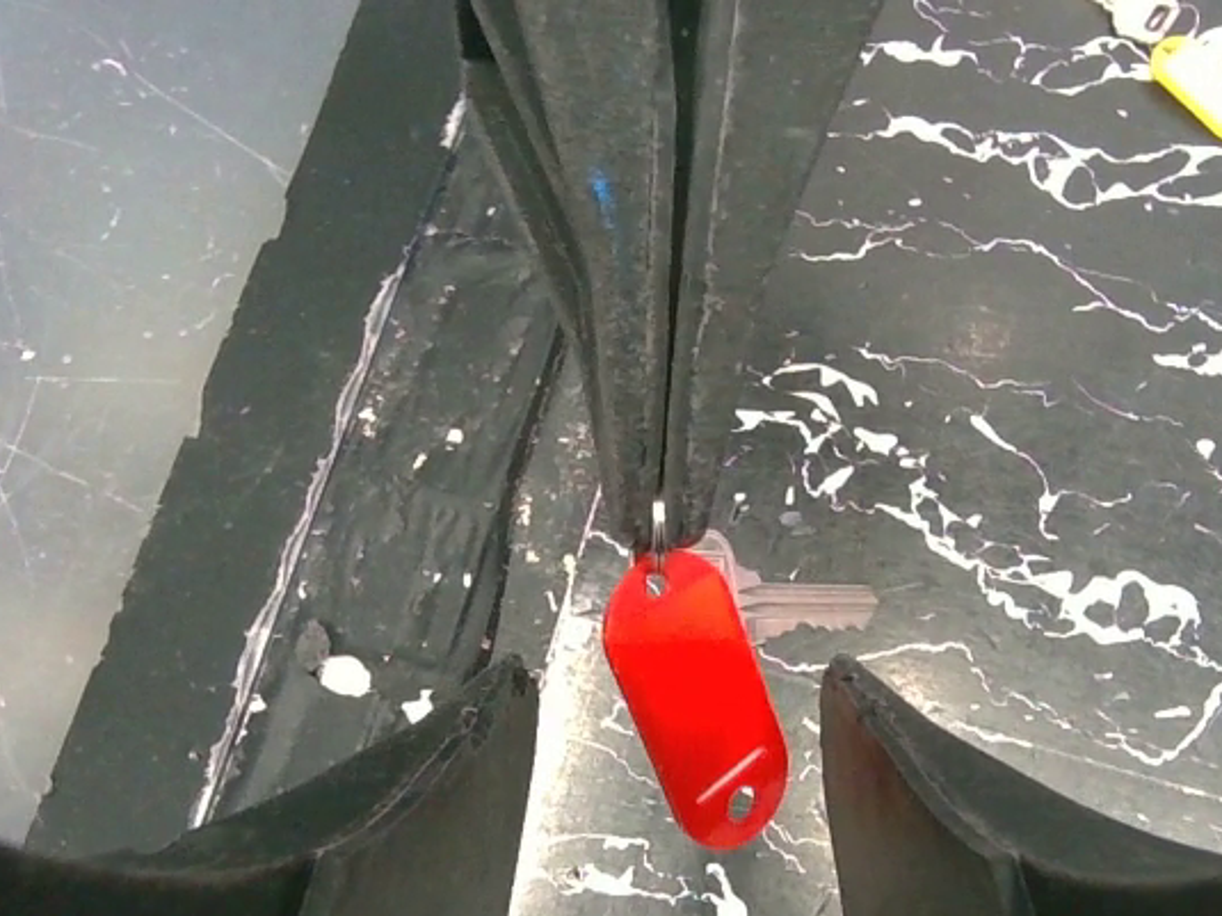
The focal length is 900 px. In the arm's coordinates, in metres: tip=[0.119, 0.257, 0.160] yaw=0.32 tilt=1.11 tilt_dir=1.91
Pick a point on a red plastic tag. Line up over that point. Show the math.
Red plastic tag: at (695, 700)
Where the gripper would land: (675, 676)
Gap right in the picture ≈ 0.004 m
Gap up in the picture ≈ -0.006 m
Picture right, in the arm's axes = (cos(yaw), sin(yaw)) = (cos(0.32), sin(0.32)) = (0.949, 0.315)
Picture up, in the arm's axes = (-sin(yaw), cos(yaw)) = (-0.315, 0.949)
Move = gap right × picture right + gap up × picture up = 0.004 × (0.949, 0.315) + (-0.006) × (-0.315, 0.949) = (0.006, -0.004) m
Goal = tip + move = (0.119, 0.257) + (0.006, -0.004) = (0.125, 0.253) m
Length of the move = √(0.006² + (-0.004)²) = 0.007 m
Lined up before moving (within 0.02 m)? 0.007 < 0.02, so yes
